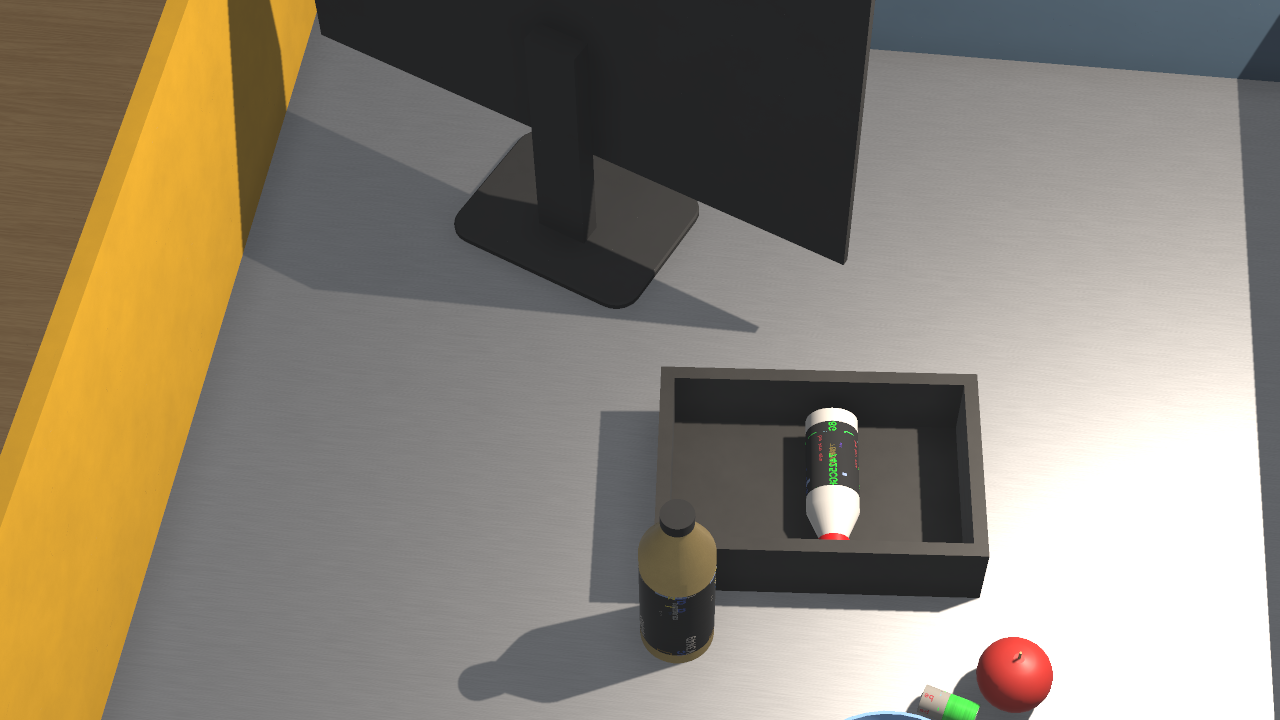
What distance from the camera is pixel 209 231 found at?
204.6 centimetres

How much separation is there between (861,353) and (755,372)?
0.505 ft

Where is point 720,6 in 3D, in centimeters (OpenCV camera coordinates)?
(7.0, -30.9, 181.9)

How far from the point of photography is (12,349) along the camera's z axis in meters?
2.892

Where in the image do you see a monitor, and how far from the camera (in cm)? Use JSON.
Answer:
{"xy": [645, 109], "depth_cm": 198.3}

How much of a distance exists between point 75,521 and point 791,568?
0.629m

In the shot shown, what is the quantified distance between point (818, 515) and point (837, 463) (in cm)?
5.5

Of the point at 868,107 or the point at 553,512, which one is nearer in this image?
the point at 553,512

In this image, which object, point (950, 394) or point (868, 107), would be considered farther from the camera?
point (868, 107)

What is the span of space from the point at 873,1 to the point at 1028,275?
1.683 feet

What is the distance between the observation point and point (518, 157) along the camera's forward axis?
2231 millimetres

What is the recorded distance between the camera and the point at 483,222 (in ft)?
7.148

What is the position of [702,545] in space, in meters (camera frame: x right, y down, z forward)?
(0.053, 0.157, 1.768)

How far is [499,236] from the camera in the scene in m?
2.167

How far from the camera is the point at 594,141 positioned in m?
2.065

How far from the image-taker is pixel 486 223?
7.145 feet

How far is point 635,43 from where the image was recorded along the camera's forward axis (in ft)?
6.295

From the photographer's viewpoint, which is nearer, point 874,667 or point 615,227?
point 874,667
